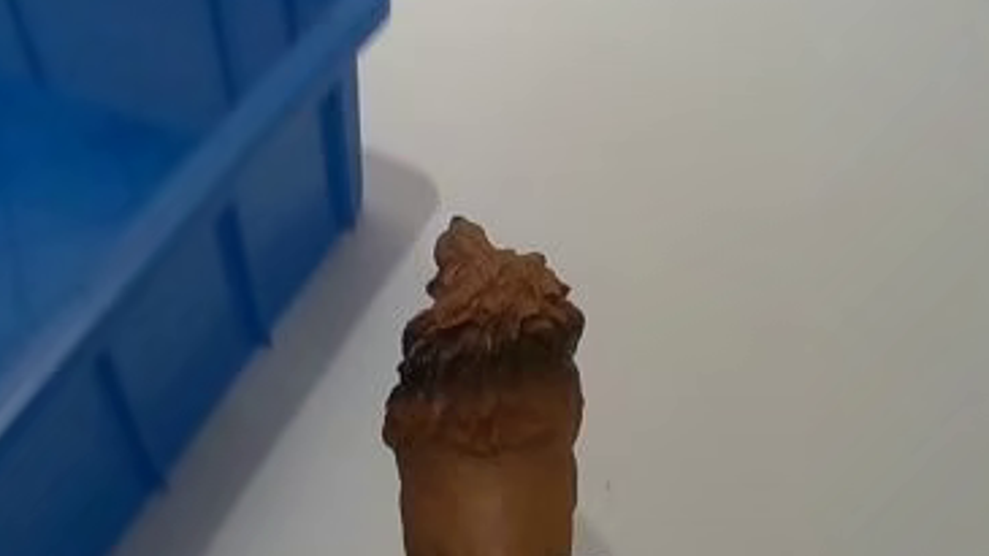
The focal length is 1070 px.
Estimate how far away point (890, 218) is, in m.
0.309
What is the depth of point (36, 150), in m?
0.319
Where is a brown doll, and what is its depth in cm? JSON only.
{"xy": [486, 408], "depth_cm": 16.3}
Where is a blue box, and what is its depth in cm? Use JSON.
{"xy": [93, 85], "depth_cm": 32.5}
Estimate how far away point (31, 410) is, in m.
0.182
